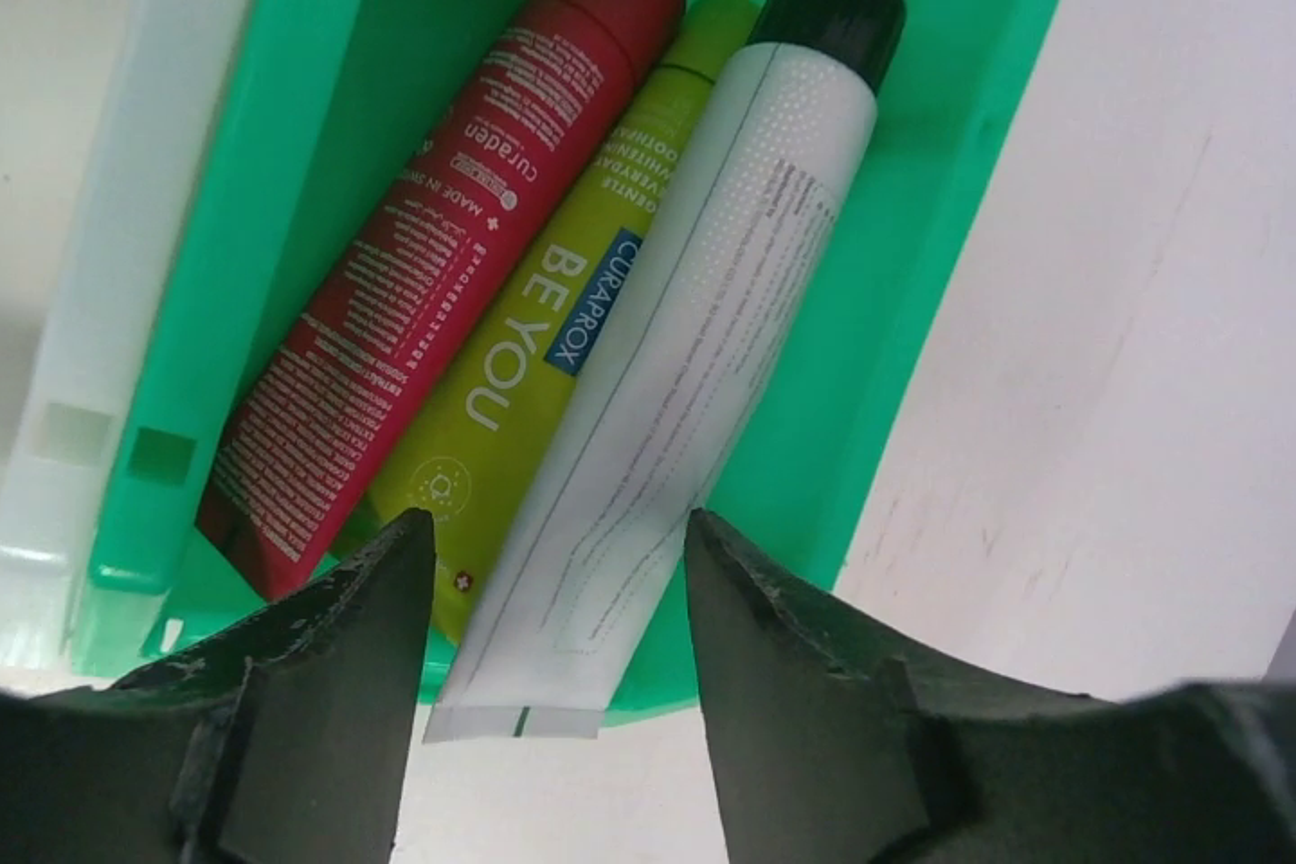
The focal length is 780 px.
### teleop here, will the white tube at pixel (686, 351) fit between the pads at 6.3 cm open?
yes

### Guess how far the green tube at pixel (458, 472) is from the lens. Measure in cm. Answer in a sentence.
Looking through the camera, the green tube at pixel (458, 472) is about 15.2 cm away.

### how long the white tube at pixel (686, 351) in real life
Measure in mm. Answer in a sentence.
The object referred to as the white tube at pixel (686, 351) is roughly 134 mm long.

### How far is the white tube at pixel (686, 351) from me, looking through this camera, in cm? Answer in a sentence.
The white tube at pixel (686, 351) has a depth from the camera of 13.4 cm.

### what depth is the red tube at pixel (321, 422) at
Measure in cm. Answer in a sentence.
From the viewpoint of this photo, the red tube at pixel (321, 422) is 14.4 cm away.

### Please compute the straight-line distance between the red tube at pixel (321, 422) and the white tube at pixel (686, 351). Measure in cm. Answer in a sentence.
The distance of the red tube at pixel (321, 422) from the white tube at pixel (686, 351) is about 6.8 cm.

